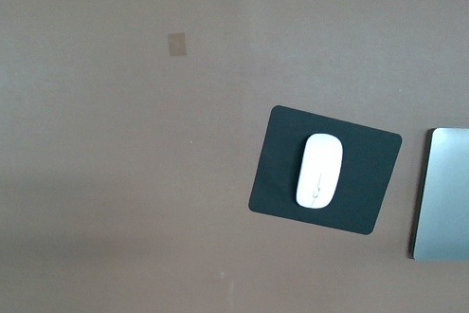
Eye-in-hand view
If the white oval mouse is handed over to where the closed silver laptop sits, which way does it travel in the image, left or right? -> right
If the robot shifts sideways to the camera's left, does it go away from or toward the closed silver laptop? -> away from
